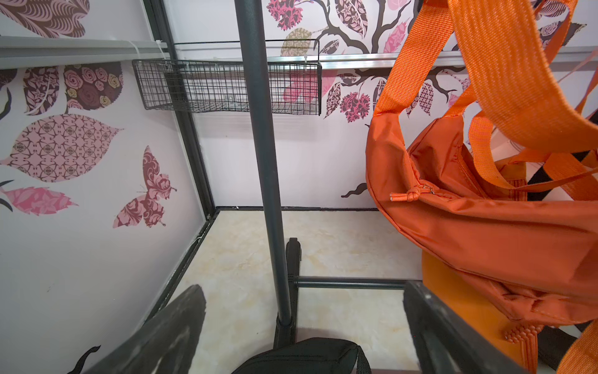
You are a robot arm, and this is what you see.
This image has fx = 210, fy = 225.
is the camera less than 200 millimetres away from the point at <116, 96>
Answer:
nope
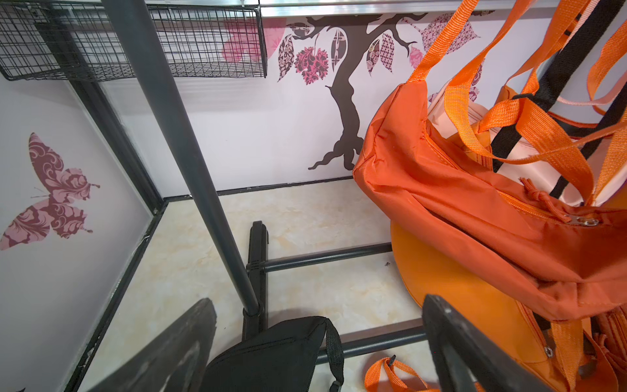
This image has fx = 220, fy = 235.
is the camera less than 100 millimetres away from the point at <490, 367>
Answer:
yep
